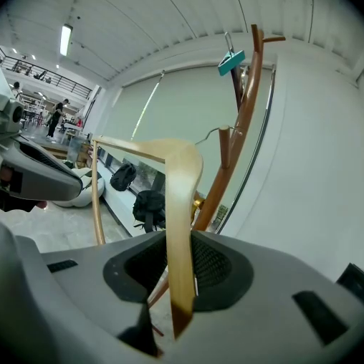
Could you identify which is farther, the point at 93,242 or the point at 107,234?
the point at 107,234

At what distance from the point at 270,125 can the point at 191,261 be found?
0.912 meters

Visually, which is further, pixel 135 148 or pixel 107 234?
pixel 107 234

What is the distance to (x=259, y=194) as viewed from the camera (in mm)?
616

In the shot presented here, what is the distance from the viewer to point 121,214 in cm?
131.1

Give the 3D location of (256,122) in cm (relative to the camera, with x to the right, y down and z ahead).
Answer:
(67.6, -53.0, 79.9)

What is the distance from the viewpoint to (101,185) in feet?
4.862

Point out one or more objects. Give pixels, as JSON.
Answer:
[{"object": "teal clip", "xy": [231, 62]}]

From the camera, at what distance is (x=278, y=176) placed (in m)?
0.560

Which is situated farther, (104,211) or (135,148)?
(104,211)

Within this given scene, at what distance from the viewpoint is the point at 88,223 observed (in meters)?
1.098

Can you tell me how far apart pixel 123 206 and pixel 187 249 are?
1.430 metres

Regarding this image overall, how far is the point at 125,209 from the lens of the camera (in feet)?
4.131

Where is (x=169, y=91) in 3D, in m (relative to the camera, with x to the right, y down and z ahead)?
(-0.177, -1.358, 1.322)

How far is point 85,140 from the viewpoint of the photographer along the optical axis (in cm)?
224.2

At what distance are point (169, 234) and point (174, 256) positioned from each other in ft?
0.068

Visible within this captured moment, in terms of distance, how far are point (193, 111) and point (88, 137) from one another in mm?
3156

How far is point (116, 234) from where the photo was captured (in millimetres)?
1205
